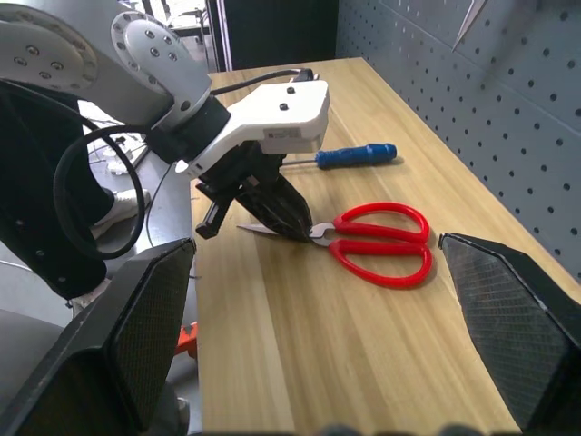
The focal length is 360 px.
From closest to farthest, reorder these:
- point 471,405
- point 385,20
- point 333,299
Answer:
1. point 471,405
2. point 333,299
3. point 385,20

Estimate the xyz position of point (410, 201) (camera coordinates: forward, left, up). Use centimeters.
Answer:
(34.4, -12.1, 1.7)

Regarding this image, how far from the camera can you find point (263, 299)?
0.901 ft

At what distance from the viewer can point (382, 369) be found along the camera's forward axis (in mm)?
235

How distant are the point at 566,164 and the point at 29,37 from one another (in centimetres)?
35.0

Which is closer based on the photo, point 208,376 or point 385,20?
point 208,376

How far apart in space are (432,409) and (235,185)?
0.644 ft

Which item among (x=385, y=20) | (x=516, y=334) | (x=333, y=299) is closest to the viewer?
(x=516, y=334)

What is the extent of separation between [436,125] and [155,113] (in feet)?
1.08

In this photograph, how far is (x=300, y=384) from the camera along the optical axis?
0.23 metres

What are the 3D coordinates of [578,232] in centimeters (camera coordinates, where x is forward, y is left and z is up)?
(26.2, -21.8, -1.0)

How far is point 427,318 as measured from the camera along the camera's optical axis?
0.26m

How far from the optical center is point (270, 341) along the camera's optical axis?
24.9 centimetres

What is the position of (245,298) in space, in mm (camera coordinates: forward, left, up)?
(276, 31, -62)

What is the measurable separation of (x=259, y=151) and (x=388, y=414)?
18.8 centimetres

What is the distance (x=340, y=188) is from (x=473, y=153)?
0.462 feet

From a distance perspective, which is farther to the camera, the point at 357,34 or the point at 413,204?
the point at 357,34

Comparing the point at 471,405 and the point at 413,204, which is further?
the point at 413,204

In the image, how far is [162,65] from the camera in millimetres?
208

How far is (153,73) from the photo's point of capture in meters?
0.20

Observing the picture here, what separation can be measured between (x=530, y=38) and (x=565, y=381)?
30.5 cm

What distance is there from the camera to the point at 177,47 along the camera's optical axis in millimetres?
218

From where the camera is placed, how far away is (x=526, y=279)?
0.07 meters
